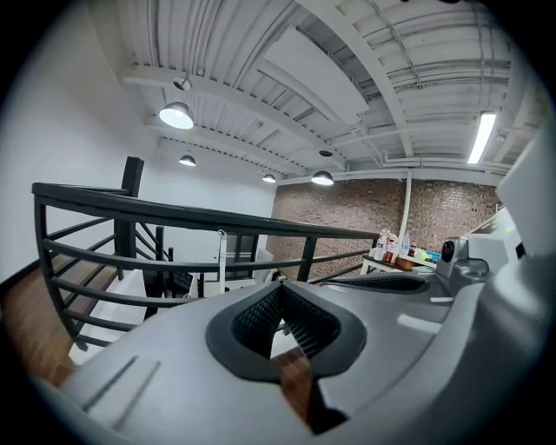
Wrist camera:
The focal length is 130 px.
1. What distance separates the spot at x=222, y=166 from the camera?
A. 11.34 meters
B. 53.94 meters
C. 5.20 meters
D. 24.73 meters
C. 5.20 meters
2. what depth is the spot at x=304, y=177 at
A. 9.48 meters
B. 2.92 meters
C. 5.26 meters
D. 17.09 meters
C. 5.26 meters
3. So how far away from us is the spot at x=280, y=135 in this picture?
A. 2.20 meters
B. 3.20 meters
B. 3.20 meters
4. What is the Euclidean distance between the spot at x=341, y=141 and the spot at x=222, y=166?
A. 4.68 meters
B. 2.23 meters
A. 4.68 meters
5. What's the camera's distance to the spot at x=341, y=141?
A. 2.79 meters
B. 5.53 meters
A. 2.79 meters
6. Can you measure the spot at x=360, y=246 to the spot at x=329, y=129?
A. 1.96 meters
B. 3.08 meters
B. 3.08 meters
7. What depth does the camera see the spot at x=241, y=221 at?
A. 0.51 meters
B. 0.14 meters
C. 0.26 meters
A. 0.51 meters
